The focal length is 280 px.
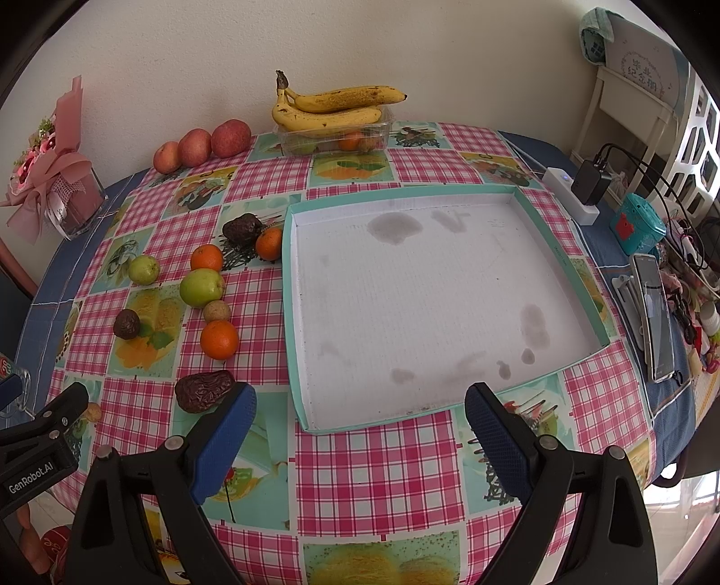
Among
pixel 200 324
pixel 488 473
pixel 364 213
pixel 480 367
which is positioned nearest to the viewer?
pixel 488 473

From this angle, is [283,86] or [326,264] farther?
[283,86]

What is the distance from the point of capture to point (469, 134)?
430 millimetres

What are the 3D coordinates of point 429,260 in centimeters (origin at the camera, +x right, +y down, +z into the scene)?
(7.1, -4.9, 26.8)

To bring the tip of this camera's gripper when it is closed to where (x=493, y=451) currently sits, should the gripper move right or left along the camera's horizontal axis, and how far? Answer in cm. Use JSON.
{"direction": "right", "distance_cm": 4.5}

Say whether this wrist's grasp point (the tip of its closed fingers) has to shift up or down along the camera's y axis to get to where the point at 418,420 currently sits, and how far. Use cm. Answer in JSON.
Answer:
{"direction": "down", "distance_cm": 4.9}

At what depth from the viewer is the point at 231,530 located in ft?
0.475

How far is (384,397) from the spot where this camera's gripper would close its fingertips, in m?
0.084

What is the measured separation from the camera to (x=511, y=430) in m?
0.072

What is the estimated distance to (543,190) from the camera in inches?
13.01

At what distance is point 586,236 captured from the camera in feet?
0.952

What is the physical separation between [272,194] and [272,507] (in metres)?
0.350

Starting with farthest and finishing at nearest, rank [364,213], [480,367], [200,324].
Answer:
[364,213] → [200,324] → [480,367]

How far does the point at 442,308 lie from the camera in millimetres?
241

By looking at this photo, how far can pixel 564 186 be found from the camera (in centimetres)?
31.7

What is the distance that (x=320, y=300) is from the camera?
0.249 m

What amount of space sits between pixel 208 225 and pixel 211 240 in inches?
1.35

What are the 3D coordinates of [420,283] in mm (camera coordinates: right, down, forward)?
(58, -25, 255)

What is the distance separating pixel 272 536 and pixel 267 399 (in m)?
0.114

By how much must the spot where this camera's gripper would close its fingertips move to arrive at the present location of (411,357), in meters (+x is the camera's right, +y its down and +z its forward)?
(0.042, 0.003, 0.091)

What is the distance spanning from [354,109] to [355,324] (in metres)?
0.348

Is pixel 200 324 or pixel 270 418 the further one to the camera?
pixel 200 324

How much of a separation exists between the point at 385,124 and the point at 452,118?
241 mm

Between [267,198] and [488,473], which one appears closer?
[488,473]

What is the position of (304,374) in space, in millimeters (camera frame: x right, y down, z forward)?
(-44, 52, 214)

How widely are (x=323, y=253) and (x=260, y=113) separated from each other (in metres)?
0.400

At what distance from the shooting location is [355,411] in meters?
0.200
